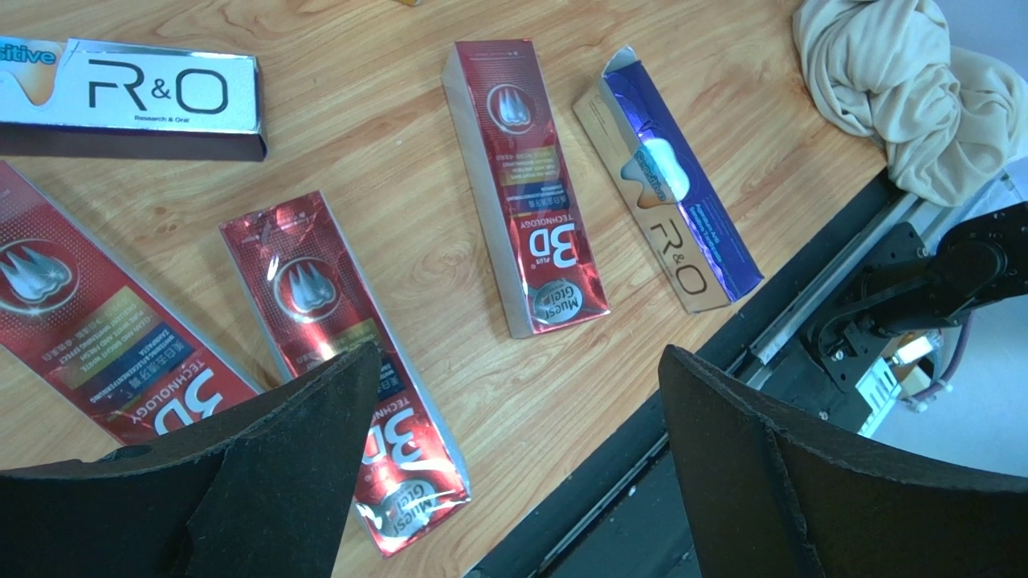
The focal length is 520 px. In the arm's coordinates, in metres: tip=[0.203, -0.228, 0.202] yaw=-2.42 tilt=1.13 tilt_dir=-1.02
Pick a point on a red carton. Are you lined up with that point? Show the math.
Red carton: pixel (544, 266)
Where the gripper would land if lowered straight down: (422, 385)
Offset right in the picture ≈ 0.072 m
Offset up in the picture ≈ 0.077 m
Picture right, in the arm's axes = (cos(yaw), sin(yaw)) = (cos(-2.42), sin(-2.42)) = (-0.751, -0.661)
Picture up, in the arm's axes = (-sin(yaw), cos(yaw)) = (0.661, -0.751)
Move = offset right · picture right + offset up · picture up = 0.072 · (-0.751, -0.661) + 0.077 · (0.661, -0.751) = (-0.003, -0.105) m
Goal = tip + move = (0.203, -0.228) + (-0.003, -0.105) = (0.200, -0.333) m
Length of the move = √((-0.003)² + (-0.105)²) = 0.105 m
Lined up (within 0.02 m)? 0.105 ≥ 0.02, so no
